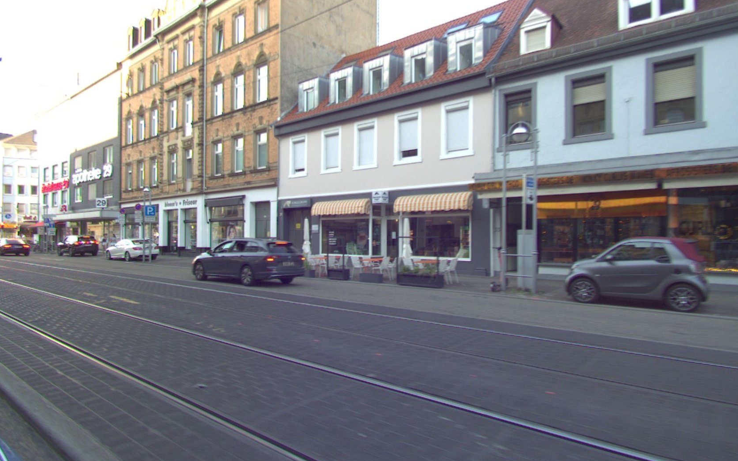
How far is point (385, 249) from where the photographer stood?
20642 mm

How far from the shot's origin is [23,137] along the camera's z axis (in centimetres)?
7508

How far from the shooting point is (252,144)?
25750mm

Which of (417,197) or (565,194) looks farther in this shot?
(417,197)

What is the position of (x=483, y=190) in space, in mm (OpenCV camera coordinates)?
(3802, -1299, 14949)

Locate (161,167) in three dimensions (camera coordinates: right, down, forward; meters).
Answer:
(-15.57, -4.57, 32.33)

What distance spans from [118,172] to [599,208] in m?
37.3

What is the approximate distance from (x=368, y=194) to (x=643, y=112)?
10673mm

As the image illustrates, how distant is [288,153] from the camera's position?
23.8m

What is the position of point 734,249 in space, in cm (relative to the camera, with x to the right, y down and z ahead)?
(1097, 54, 1390)

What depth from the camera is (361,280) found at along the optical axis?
15945 mm

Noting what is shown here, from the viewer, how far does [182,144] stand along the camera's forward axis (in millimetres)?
30538

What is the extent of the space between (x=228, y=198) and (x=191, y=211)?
5771 mm

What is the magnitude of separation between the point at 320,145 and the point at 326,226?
3.96 m

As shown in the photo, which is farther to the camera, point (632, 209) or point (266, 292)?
point (632, 209)

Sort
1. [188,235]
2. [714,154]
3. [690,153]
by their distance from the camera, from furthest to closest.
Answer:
[188,235]
[690,153]
[714,154]

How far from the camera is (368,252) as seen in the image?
2025cm

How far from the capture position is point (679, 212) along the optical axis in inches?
547

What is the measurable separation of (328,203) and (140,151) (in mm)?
22019

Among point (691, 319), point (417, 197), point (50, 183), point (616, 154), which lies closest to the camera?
point (691, 319)

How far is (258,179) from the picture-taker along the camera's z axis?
83.3 feet

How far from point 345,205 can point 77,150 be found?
37775mm
